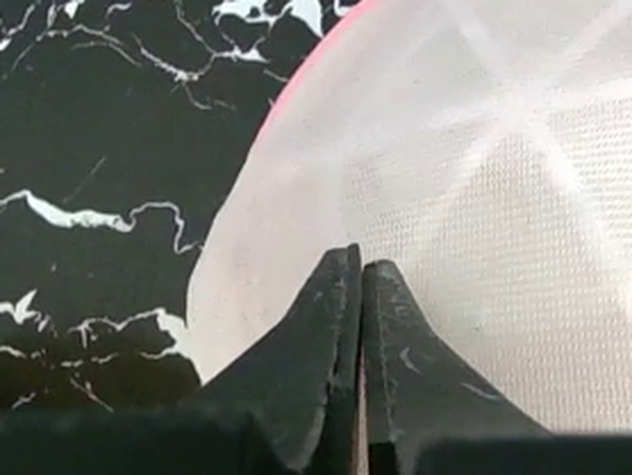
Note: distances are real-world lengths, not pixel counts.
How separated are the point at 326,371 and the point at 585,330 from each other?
5.8 centimetres

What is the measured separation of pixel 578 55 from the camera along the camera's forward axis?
6.32 inches

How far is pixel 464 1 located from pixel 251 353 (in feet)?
0.416

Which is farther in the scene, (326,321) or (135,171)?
(135,171)

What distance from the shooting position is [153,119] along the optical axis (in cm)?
32.8

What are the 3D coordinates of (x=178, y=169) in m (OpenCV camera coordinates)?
(-0.049, -0.025, 0.322)

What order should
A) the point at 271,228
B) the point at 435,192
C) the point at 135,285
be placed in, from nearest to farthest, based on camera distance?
the point at 435,192, the point at 271,228, the point at 135,285

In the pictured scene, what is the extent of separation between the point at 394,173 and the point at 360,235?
1.4 centimetres

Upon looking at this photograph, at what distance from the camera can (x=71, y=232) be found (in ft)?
1.101

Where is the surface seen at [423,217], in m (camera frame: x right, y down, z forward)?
(0.019, -0.004, 0.155)

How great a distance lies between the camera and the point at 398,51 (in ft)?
0.630

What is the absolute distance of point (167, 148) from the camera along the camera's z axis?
0.324 m

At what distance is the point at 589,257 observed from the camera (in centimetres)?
13.4

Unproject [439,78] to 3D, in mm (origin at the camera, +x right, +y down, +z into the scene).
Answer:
(25, -32, 177)

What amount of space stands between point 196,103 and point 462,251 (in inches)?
7.64

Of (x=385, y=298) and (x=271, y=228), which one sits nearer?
(x=385, y=298)

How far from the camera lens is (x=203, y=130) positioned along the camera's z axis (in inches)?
12.59

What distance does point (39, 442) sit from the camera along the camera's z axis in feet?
0.117

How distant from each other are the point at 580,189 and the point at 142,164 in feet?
0.711

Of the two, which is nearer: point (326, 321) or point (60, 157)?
point (326, 321)

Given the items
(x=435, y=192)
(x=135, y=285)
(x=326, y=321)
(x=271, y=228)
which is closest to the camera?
(x=326, y=321)

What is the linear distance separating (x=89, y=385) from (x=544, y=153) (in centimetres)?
22.5

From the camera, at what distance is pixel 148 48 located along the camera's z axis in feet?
1.087
